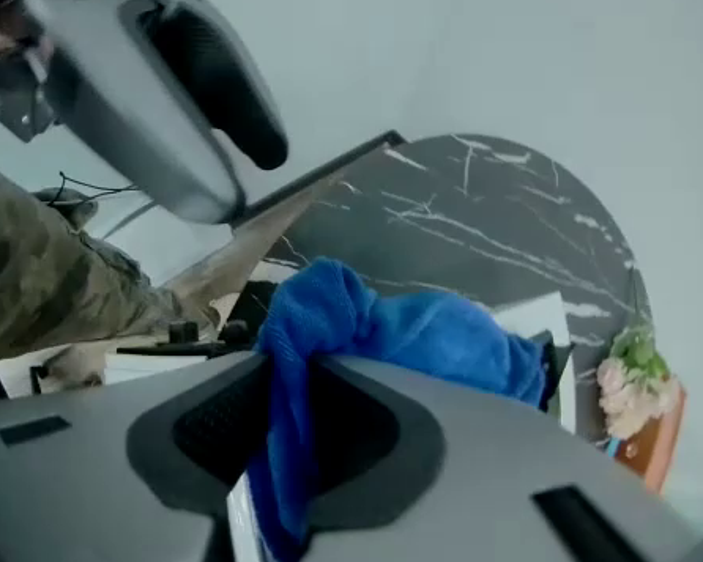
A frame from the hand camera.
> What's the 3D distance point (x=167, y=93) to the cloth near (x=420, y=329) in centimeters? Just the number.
13.7
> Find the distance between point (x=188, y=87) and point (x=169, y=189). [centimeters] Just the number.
7.0
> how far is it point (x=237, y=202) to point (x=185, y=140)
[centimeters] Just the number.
2.6
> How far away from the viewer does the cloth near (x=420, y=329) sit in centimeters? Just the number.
12.0
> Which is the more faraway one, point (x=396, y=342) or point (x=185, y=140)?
point (x=396, y=342)
